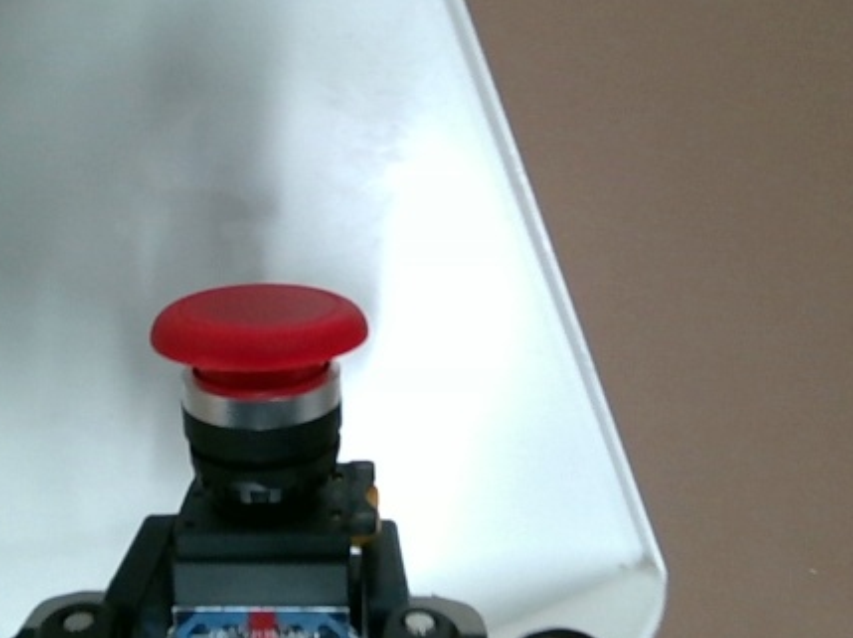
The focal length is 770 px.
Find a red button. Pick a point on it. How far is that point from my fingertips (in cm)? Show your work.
Where the fingertips would meet: pixel (274, 565), depth ~ 16.4 cm
Red button: pixel (269, 336), depth ~ 12.8 cm
Forward = object depth - fingertip depth = 12.8 - 16.4 = -3.6 cm
Right of the fingertips ~ 0.2 cm
Down from the fingertips ~ -5.1 cm
Total distance = sqrt(forward**2 + right**2 + down**2) = sqrt((-3.6)**2 + 0.2**2 + (-5.1)**2) = 6.2 cm
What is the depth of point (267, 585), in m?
0.131
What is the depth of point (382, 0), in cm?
26.1
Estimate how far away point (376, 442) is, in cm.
28.0
